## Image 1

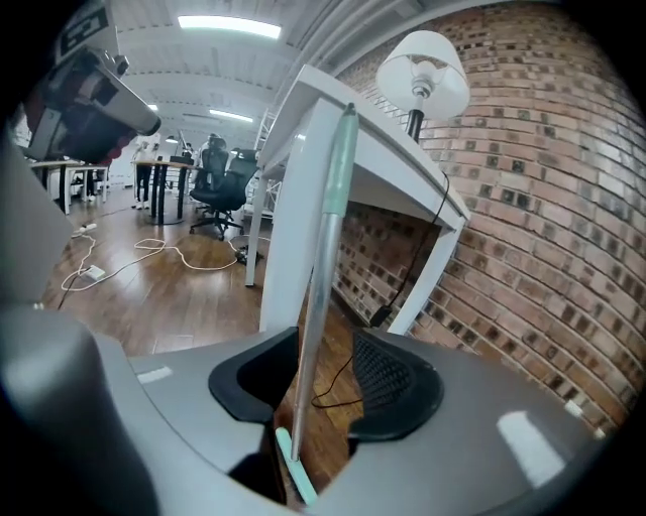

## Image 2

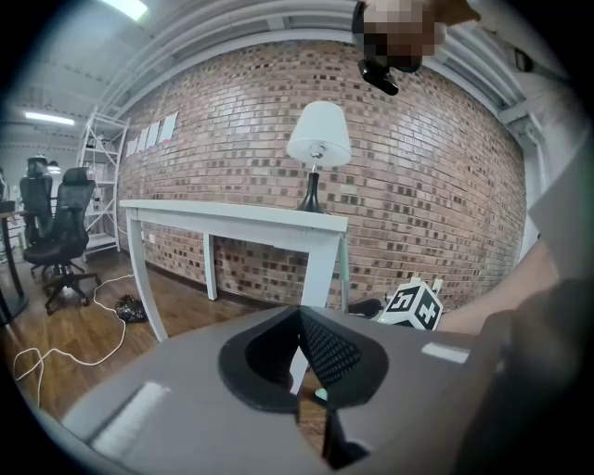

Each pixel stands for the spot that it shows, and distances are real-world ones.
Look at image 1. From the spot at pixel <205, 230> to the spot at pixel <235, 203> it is 52 cm.
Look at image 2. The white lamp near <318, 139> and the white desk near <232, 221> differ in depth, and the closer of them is the white desk.
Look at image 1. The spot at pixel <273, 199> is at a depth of 287 cm.
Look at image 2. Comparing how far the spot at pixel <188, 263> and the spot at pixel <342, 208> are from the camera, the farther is the spot at pixel <188, 263>.
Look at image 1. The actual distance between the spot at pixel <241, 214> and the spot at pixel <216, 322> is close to 254 cm.
